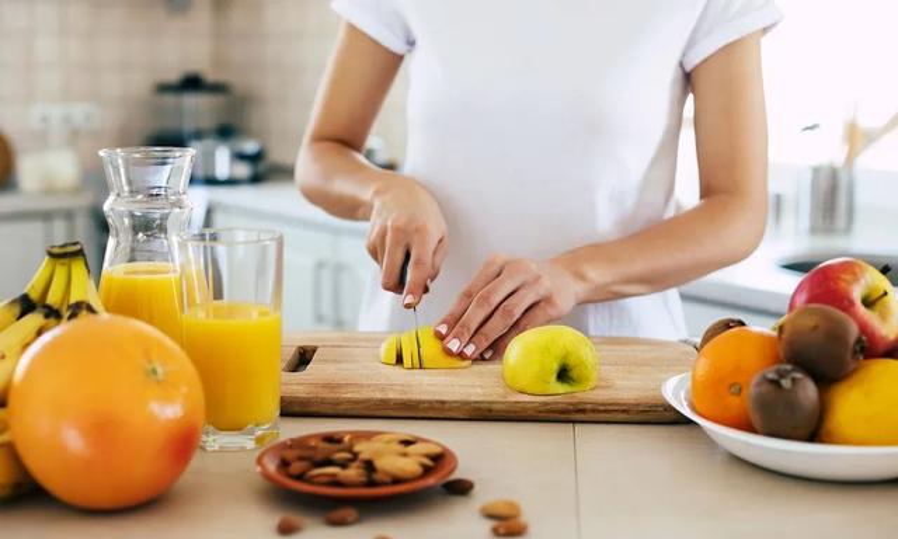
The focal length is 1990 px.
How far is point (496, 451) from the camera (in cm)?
135.9
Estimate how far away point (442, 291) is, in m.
1.889
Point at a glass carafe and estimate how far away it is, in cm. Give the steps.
Pixel: (145, 233)
Endpoints: (143, 320), (146, 148)
Span in pixels = √((146 − 143)² + (320 − 148)²) = 172 px
True span ≈ 12.1 cm
Distance from the camera = focal length × true span / span in pixels = 1990 × 12.1 / 172 = 140.0 cm
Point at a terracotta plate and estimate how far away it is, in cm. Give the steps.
Pixel: (351, 493)
Endpoints: (256, 466), (451, 475)
Span in pixels = √((451 − 256)² + (475 − 466)²) = 195 px
True span ≈ 12.2 cm
Distance from the camera = focal length × true span / span in pixels = 1990 × 12.2 / 195 = 124.5 cm
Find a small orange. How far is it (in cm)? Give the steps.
Pixel: (731, 374)
Endpoints: (707, 418), (756, 327)
Span in pixels = √((756 − 707)² + (418 − 327)²) = 103 px
True span ≈ 6.9 cm
Distance from the camera = focal length × true span / span in pixels = 1990 × 6.9 / 103 = 133.3 cm
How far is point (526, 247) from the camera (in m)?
1.858
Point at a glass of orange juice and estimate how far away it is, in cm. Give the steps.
Pixel: (233, 330)
Endpoints: (228, 229), (242, 448)
Span in pixels = √((242 − 228)² + (448 − 229)²) = 219 px
True span ≈ 14.7 cm
Distance from the camera = focal length × true span / span in pixels = 1990 × 14.7 / 219 = 133.6 cm
